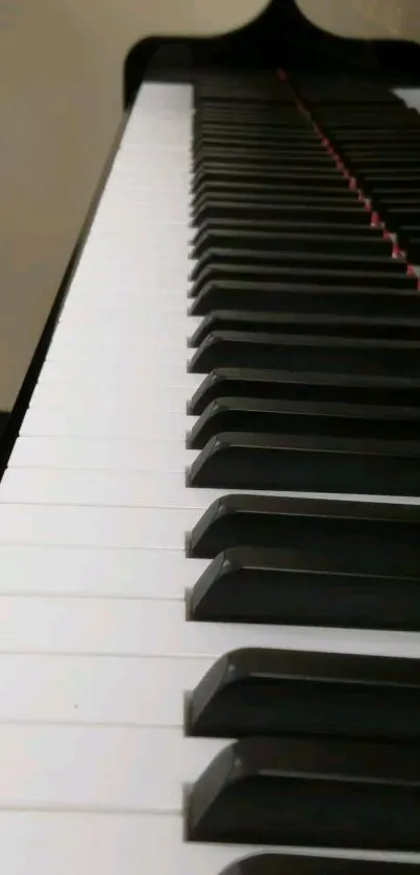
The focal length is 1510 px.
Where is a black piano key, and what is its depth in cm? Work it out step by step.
Pixel: (299, 261)
Edge pixels: (199, 257), (405, 267)
Apparent span = √((405 - 199)² + (267 - 257)²) = 206 px
Real span ≈ 8.5 cm
Depth = focal length × real span / apparent span = 1510 × 8.5 / 206 = 62.3 cm
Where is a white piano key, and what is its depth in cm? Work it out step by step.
Pixel: (102, 454)
Edge pixels: (13, 452), (196, 454)
Apparent span = √((196 - 13)² + (454 - 452)²) = 183 px
Real span ≈ 5.9 cm
Depth = focal length × real span / apparent span = 1510 × 5.9 / 183 = 48.7 cm
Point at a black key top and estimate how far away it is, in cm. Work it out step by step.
Pixel: (301, 277)
Edge pixels: (197, 273), (416, 280)
Apparent span = √((416 - 197)² + (280 - 273)²) = 219 px
Real span ≈ 8.7 cm
Depth = focal length × real span / apparent span = 1510 × 8.7 / 219 = 60.0 cm
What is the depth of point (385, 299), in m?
0.577
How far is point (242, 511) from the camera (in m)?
0.439
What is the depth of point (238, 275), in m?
0.606
